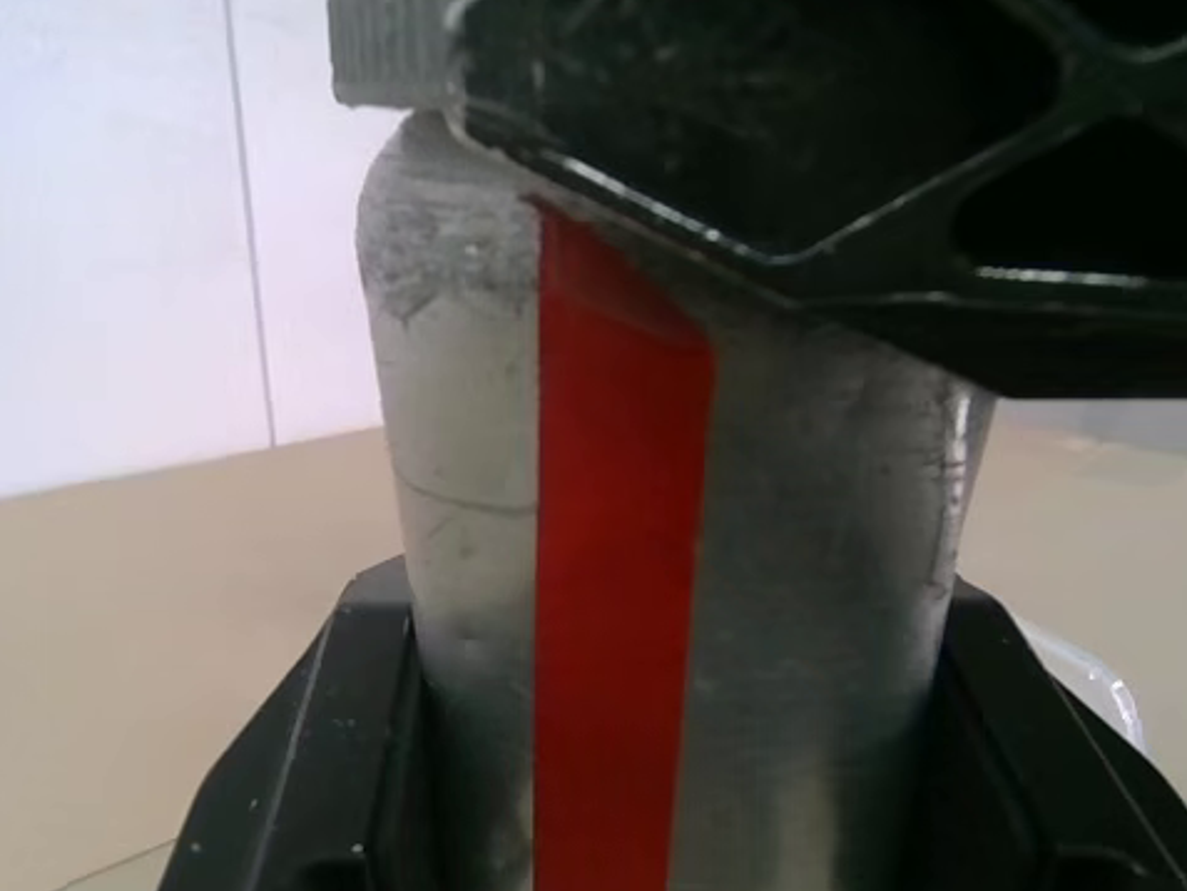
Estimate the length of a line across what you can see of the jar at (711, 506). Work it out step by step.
True span ~ 3.8 cm
Edges: (404, 533), (969, 484)
Span in pixels = sqrt((969 - 404)**2 + (533 - 484)**2) = 567 px
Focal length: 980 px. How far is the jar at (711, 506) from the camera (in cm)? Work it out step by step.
Depth = focal length * true span / span in pixels = 980 * 3.8 / 567 = 6.6 cm
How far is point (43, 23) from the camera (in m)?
0.626
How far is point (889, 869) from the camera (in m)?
0.076
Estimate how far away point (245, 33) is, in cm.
71.0
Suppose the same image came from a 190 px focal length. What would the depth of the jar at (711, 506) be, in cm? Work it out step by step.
Depth = focal length * true span / span in pixels = 190 * 3.8 / 567 = 1.3 cm
